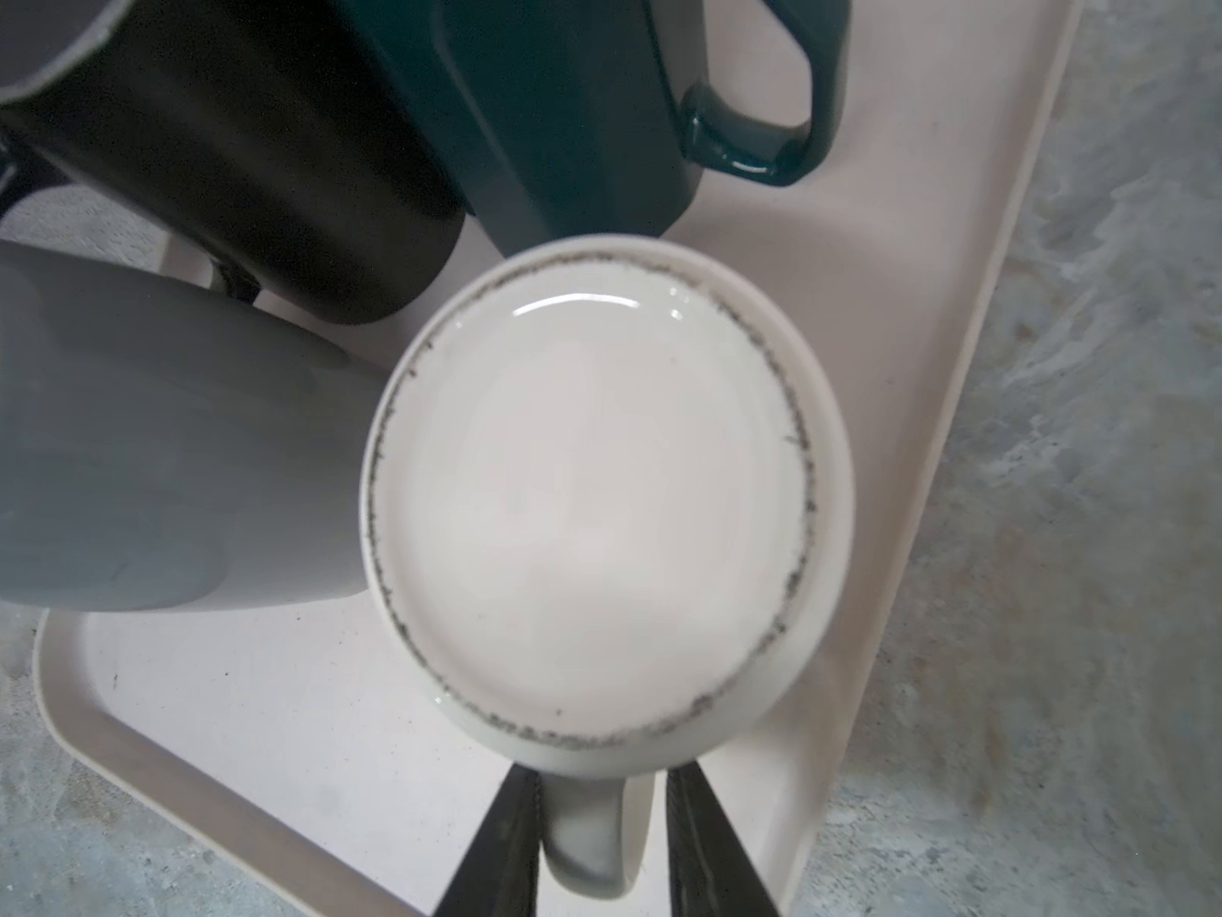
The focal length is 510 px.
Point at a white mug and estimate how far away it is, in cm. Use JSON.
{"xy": [609, 501], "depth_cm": 7.6}
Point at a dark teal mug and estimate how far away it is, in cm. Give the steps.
Location: (569, 112)
Edges: (417, 127), (835, 127)
Size in pixels = 835 - 417 = 418 px
Actual size ~ 9.8 cm
Distance = focal length * actual size / size in pixels = 510 * 9.8 / 418 = 12.0 cm
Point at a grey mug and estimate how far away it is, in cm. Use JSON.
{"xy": [131, 431], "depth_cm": 9.6}
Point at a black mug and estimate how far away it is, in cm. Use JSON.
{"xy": [223, 112], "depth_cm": 10.9}
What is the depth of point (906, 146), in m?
0.154
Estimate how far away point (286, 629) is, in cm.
18.7
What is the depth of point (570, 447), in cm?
7.8
